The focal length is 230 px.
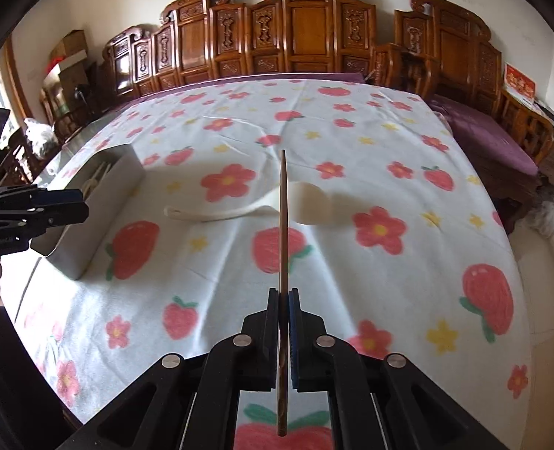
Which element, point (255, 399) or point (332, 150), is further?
point (332, 150)

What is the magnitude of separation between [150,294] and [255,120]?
0.33 m

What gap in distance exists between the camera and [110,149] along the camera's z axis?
294 mm

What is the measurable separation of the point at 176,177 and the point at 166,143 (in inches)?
5.15

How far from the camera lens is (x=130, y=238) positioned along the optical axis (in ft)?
0.74

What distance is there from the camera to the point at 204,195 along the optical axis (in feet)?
0.84

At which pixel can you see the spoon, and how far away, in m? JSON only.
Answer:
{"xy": [310, 204], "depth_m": 0.204}

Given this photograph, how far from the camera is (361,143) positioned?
0.30 metres

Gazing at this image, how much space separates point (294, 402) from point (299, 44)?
135.9 cm

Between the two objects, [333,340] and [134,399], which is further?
[333,340]

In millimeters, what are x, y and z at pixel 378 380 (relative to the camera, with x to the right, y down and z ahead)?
(35, 53, 59)

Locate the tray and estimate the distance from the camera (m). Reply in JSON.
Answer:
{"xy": [110, 197], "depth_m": 0.242}

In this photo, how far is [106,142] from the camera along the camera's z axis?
46.9cm

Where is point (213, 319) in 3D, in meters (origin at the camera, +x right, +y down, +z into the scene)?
(-0.050, 0.073, 0.163)

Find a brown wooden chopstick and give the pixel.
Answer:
(283,220)

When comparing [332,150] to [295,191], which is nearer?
[295,191]

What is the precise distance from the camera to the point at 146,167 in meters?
0.32

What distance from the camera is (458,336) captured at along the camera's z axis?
125mm

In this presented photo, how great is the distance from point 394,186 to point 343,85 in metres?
0.42

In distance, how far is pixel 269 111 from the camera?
1.308 feet
